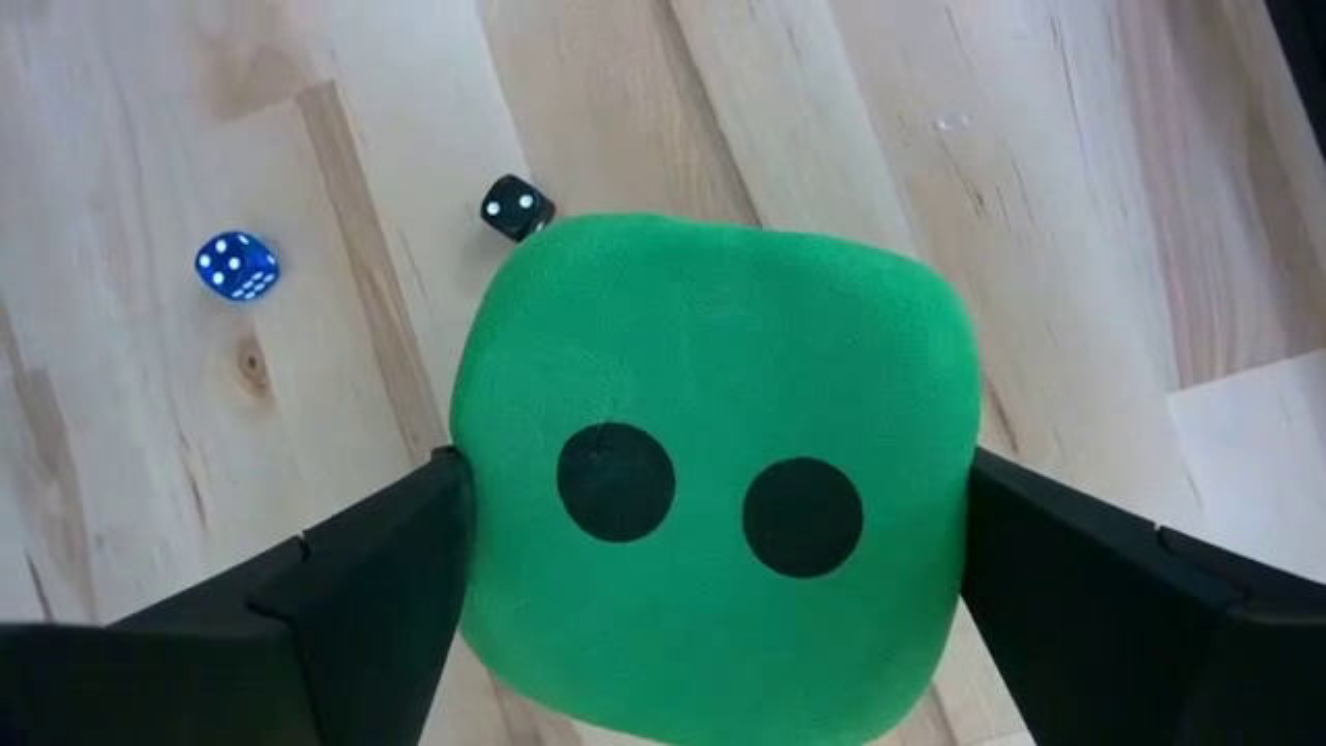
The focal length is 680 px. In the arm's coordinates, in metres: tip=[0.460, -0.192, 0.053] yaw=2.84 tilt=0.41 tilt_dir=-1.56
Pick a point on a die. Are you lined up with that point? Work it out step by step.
Die: pixel (713, 477)
Spot straight below the gripper: (725, 486)
Gap right in the picture ~ -0.001 m
Gap up in the picture ~ 0.004 m
Picture right, in the arm's axes = (cos(yaw), sin(yaw)) = (cos(2.84), sin(2.84)) = (-0.955, 0.297)
Picture up, in the arm's axes = (-sin(yaw), cos(yaw)) = (-0.297, -0.955)
Move = gap right * picture right + gap up * picture up = -0.001 * (-0.955, 0.297) + 0.004 * (-0.297, -0.955) = (0.000, -0.004) m
Target = tip + move = (0.460, -0.192) + (0.000, -0.004) = (0.460, -0.196) m
Length of the move = sqrt(0.000**2 + (-0.004)**2) = 0.004 m
Lined up (within 0.02 m)? 0.004 < 0.02, so yes
